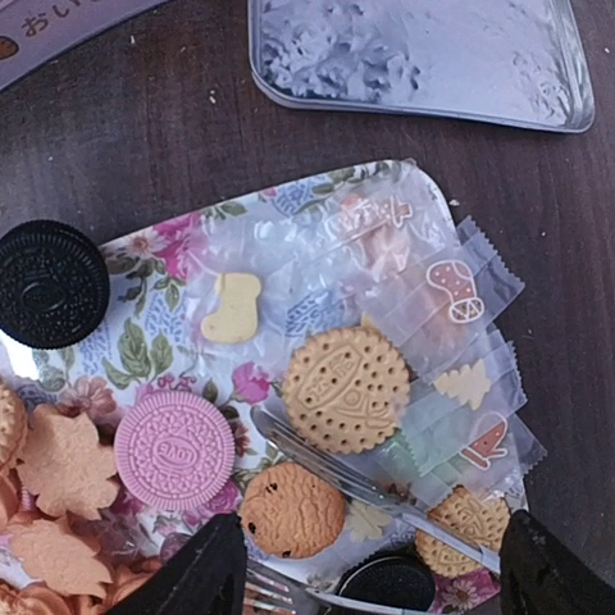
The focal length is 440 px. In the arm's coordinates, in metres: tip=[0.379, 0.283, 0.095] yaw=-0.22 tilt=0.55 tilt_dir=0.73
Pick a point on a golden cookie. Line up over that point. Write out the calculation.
Golden cookie: pixel (291, 513)
Spot straight below the gripper: (316, 461)
Offset right in the image ≈ -0.009 m
Offset up in the image ≈ -0.023 m
Image right, in the arm's axes = (cos(yaw), sin(yaw)) = (cos(-0.22), sin(-0.22)) = (0.976, -0.218)
Image up, in the arm's axes = (-sin(yaw), cos(yaw)) = (0.218, 0.976)
Move = offset right · image right + offset up · image up = -0.009 · (0.976, -0.218) + (-0.023) · (0.218, 0.976) = (-0.014, -0.020) m
Goal = tip + move = (0.379, 0.283) + (-0.014, -0.020) = (0.365, 0.263) m
Length of the move = √((-0.014)² + (-0.020)²) = 0.024 m
Lined up before moving (within 0.02 m)? 0.024 ≥ 0.02, so no
